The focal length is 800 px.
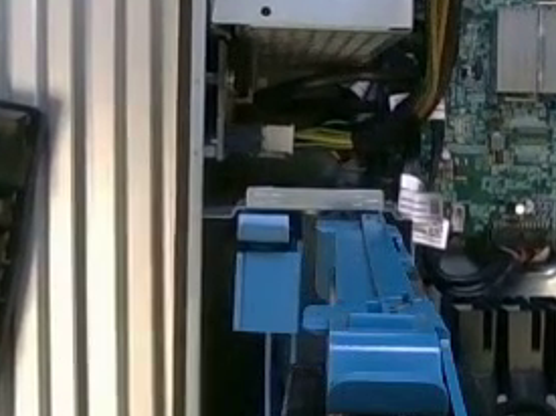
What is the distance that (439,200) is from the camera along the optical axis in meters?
0.335

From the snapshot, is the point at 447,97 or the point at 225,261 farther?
the point at 447,97

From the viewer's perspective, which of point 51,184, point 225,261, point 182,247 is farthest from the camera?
point 51,184

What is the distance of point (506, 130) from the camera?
15.53 inches

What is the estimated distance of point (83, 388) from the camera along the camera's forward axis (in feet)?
1.425

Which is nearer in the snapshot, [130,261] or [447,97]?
[447,97]

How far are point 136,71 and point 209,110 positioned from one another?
155 millimetres

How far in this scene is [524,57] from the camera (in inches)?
15.07

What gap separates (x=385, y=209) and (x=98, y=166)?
20.5cm

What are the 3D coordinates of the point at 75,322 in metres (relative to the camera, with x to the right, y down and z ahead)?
(-0.106, 0.059, 0.430)

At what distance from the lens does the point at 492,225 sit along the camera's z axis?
39.9 cm

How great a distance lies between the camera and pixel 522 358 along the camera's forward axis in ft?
1.079

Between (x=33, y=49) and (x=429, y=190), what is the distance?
217 mm

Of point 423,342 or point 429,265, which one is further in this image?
point 429,265

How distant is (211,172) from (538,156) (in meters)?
0.185

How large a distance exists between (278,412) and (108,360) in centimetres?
16.5

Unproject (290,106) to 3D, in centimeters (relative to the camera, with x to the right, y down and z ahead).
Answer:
(0.5, -4.4, 33.8)

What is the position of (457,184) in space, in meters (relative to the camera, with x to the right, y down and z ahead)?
(0.091, -0.012, 0.398)

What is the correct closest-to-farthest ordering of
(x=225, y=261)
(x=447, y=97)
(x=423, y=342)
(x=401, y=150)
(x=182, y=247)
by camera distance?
(x=423, y=342) → (x=182, y=247) → (x=225, y=261) → (x=401, y=150) → (x=447, y=97)

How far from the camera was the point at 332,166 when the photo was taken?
32.8 centimetres

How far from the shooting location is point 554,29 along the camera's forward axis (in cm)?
38.2

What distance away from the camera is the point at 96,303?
1.406 ft

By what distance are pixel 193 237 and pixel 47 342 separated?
21.6 centimetres
